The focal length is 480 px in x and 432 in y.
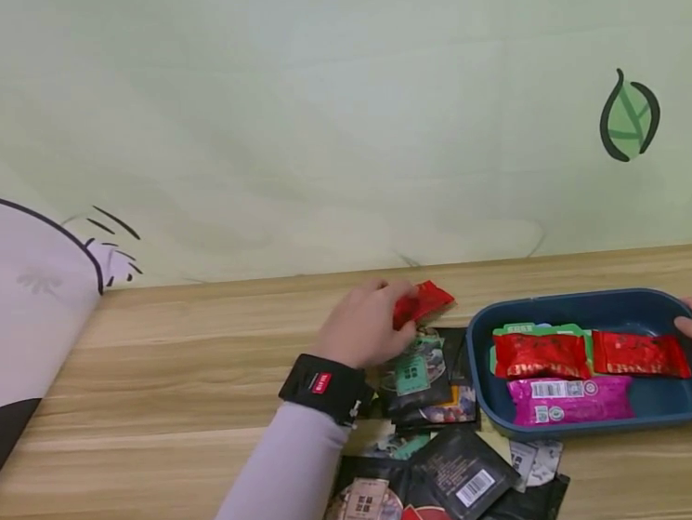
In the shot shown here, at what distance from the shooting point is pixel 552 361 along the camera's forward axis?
18.08 inches

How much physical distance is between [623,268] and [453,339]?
259mm

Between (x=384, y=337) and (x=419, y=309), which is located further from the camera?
(x=419, y=309)

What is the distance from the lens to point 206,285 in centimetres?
73.9

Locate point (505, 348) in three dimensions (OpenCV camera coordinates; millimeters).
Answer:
(165, 103, 484)

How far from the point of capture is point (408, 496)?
0.450 meters

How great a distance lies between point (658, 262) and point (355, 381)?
17.45 inches

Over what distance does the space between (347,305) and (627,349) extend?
316mm

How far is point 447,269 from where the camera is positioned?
0.667m

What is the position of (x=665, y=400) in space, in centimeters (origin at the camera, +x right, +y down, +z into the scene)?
(33.3, 16.6, 45.6)

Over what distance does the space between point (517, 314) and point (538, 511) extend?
0.710ft

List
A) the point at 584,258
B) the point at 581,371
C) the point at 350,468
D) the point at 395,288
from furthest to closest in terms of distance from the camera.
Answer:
the point at 584,258 → the point at 395,288 → the point at 350,468 → the point at 581,371

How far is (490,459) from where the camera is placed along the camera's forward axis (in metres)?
0.445

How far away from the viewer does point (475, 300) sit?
0.599 m

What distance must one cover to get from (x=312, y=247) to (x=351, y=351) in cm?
21.0

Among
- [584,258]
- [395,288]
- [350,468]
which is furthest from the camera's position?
[584,258]

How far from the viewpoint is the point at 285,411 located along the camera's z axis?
0.460 metres

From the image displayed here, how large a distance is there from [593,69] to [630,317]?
29.9cm

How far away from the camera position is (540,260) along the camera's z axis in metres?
0.643

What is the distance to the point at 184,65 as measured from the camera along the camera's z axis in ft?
1.466

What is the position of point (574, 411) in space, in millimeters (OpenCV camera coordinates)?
(218, 163, 434)

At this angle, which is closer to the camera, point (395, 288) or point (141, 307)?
point (395, 288)

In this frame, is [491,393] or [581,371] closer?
[581,371]
